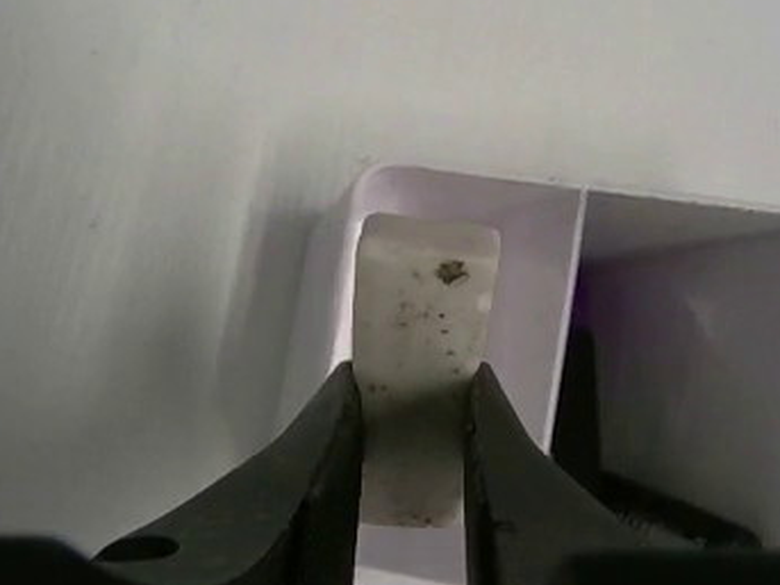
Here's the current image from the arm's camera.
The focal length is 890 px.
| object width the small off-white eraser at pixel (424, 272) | 17 millimeters. |
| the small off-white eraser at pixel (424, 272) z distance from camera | 126 millimeters. |
